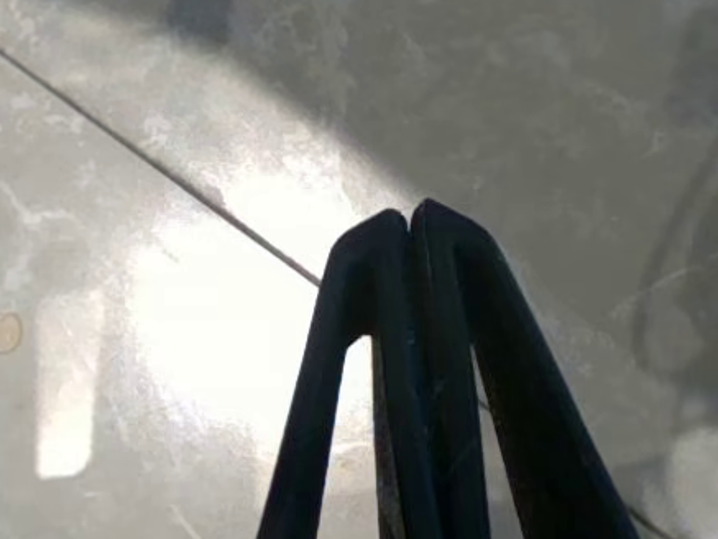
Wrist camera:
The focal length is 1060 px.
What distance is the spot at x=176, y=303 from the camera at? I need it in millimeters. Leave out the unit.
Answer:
613
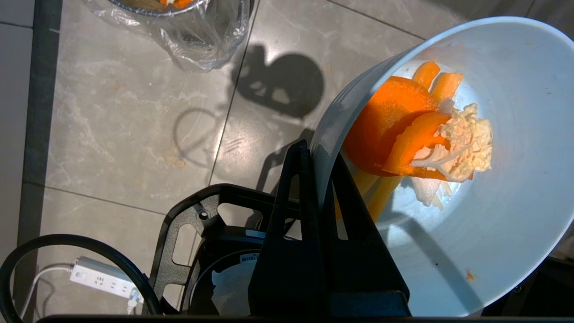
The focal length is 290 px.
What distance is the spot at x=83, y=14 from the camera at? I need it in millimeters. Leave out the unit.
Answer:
585
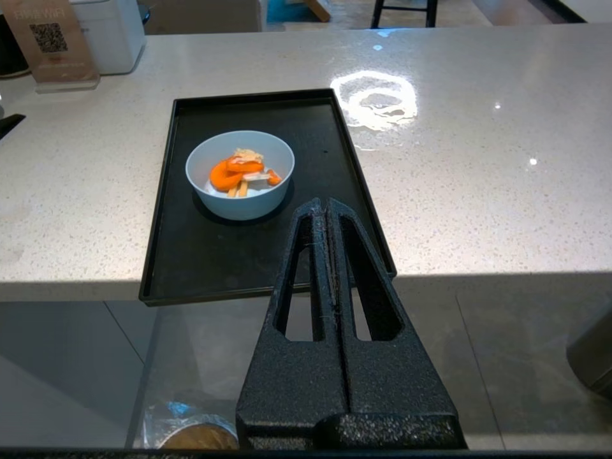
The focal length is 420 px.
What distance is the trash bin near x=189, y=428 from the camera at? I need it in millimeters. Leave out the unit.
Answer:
832
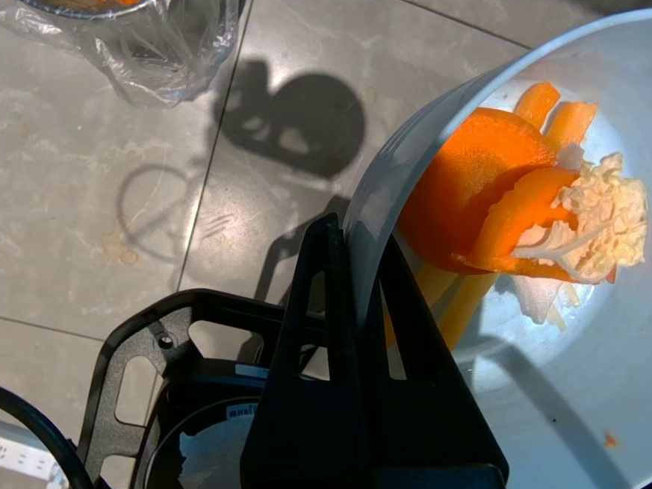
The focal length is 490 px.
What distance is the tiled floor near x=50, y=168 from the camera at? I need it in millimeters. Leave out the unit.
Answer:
656
